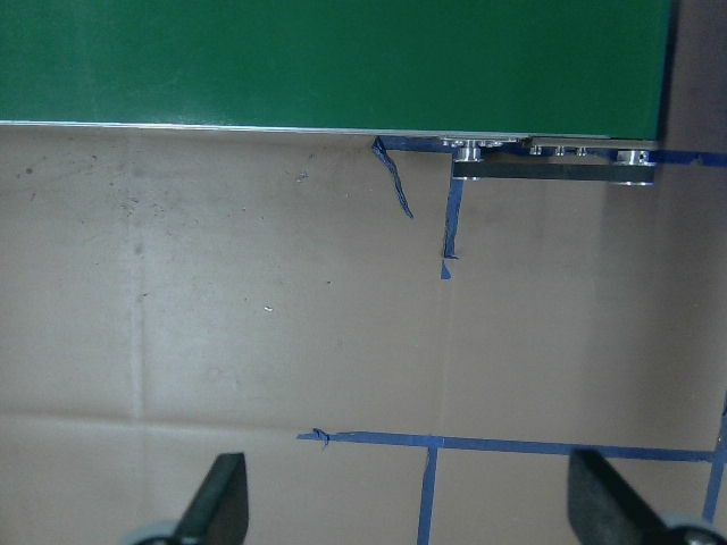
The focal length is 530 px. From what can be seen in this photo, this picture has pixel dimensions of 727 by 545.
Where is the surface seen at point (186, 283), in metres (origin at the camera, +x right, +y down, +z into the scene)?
(-0.143, 0.009, 0.422)

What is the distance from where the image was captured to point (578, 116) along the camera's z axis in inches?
12.76

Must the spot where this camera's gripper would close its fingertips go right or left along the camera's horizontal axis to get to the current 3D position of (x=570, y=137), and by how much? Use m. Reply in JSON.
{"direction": "right", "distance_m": 0.113}

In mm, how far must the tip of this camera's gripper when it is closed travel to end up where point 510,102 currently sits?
243

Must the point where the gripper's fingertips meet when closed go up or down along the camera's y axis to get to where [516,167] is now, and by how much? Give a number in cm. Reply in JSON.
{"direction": "up", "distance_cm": 12.7}

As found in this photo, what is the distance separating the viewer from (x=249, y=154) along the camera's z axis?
1.322 ft

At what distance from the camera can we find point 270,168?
0.404m

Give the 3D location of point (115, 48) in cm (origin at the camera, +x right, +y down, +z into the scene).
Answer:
(-15.5, -13.9, 32.6)

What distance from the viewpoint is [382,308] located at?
422mm

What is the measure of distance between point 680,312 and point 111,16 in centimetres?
45.7

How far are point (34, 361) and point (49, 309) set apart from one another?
0.158 feet

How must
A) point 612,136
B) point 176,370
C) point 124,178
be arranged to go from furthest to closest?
point 176,370 > point 124,178 > point 612,136

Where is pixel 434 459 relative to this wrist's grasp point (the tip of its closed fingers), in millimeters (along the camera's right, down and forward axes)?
(46, 99, 283)

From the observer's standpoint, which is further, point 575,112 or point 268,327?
point 268,327

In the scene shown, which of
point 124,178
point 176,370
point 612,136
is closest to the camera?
point 612,136

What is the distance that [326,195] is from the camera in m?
0.407

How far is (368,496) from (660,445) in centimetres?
24.7

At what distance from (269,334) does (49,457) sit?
224 millimetres

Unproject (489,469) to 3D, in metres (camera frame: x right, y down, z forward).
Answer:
(0.103, 0.166, 0.444)

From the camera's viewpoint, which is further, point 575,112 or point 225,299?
point 225,299

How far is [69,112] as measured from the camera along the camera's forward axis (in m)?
0.332

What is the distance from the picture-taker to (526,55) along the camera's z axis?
320 millimetres

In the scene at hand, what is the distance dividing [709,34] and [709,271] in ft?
0.577

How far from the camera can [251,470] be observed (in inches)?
17.71

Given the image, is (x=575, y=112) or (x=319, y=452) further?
(x=319, y=452)

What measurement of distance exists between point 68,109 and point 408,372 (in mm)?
305

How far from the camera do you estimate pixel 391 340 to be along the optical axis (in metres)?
0.426
